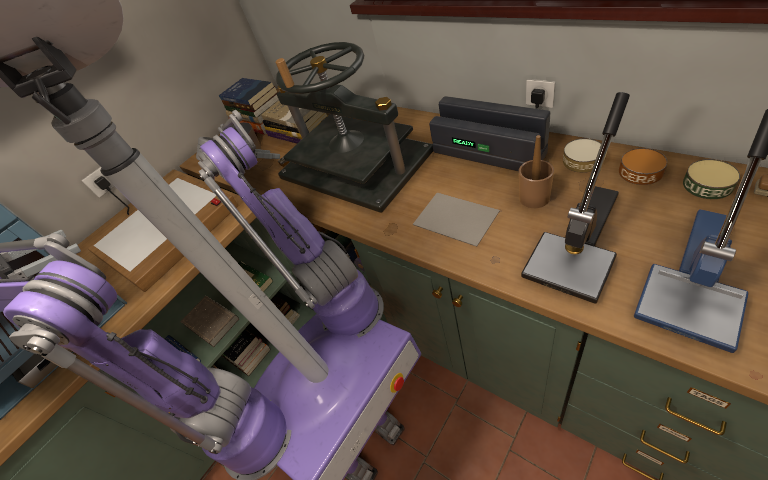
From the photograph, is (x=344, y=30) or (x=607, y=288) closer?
(x=607, y=288)

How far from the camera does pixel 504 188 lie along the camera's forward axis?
117.8 centimetres

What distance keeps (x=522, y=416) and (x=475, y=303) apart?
0.74 meters

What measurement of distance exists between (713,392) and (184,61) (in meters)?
1.92

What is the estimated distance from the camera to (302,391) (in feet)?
2.90

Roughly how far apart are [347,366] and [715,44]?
1.09 metres

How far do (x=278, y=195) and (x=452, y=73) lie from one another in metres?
0.79

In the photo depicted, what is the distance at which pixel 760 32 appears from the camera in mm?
848

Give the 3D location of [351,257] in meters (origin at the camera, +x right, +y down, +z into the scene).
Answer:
(-0.130, 0.070, 1.626)

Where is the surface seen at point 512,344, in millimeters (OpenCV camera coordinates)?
(367, 298, 1161)

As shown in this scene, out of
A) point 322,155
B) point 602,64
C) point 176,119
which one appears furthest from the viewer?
point 176,119

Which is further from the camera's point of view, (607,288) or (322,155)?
(322,155)

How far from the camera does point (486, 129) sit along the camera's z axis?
3.876ft

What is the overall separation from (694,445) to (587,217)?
0.67 meters

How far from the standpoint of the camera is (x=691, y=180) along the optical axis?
1002 mm

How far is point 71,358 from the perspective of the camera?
0.50m

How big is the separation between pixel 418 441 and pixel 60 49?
5.239 ft

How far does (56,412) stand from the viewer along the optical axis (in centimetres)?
108.5

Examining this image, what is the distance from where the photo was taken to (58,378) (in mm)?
1094

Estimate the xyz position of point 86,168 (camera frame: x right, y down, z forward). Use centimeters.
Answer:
(-105.0, -25.2, 143.6)

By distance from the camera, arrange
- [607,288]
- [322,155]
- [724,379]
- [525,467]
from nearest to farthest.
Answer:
[724,379] → [607,288] → [322,155] → [525,467]

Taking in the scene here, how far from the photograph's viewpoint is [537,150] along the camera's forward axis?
100.1 centimetres

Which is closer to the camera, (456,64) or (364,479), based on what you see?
(456,64)
